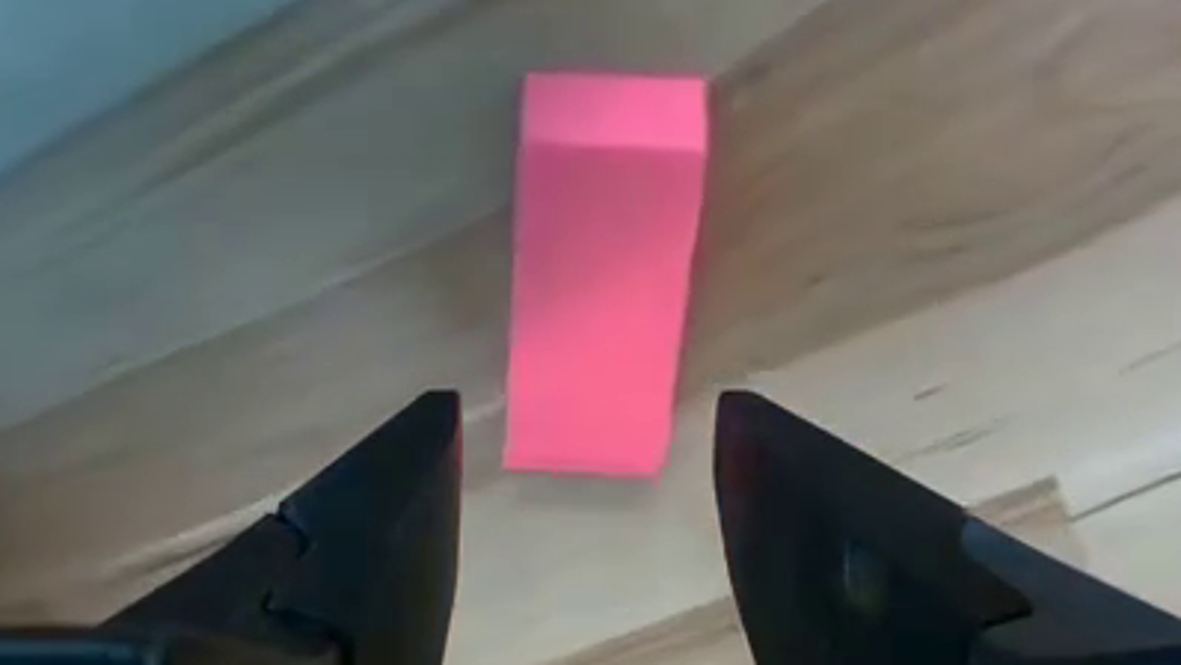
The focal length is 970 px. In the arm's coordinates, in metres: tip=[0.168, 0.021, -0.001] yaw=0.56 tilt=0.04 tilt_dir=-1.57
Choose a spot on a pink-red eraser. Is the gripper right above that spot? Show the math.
Pink-red eraser: at (606, 271)
Spot straight below the gripper: (599, 386)
Gap right in the image ≈ 0.001 m
Gap up in the image ≈ 0.016 m
Image right, in the arm's axes = (cos(yaw), sin(yaw)) = (cos(0.56), sin(0.56)) = (0.847, 0.531)
Image up, in the arm's axes = (-sin(yaw), cos(yaw)) = (-0.531, 0.847)
Move = gap right × image right + gap up × image up = 0.001 × (0.847, 0.531) + 0.016 × (-0.531, 0.847) = (-0.008, 0.014) m
New position = tip + move = (0.168, 0.021) + (-0.008, 0.014) = (0.160, 0.035) m
Length of the move = √((-0.008)² + 0.014²) = 0.016 m
Lined up (within 0.02 m)? 0.016 < 0.02, so yes
